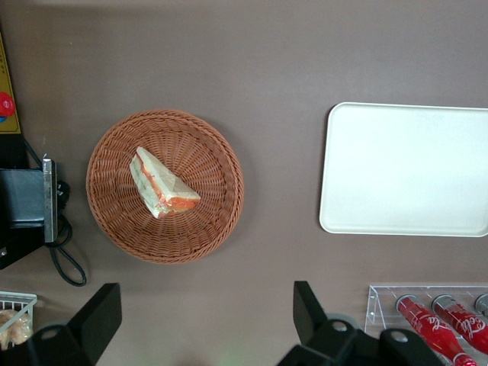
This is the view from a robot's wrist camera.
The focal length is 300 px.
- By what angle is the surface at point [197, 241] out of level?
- 52°
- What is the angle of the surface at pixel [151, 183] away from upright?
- 46°
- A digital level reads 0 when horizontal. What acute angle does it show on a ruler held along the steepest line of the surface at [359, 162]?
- 0°
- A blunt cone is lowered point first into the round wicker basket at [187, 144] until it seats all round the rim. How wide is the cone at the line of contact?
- 27 centimetres
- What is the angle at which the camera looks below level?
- 79°
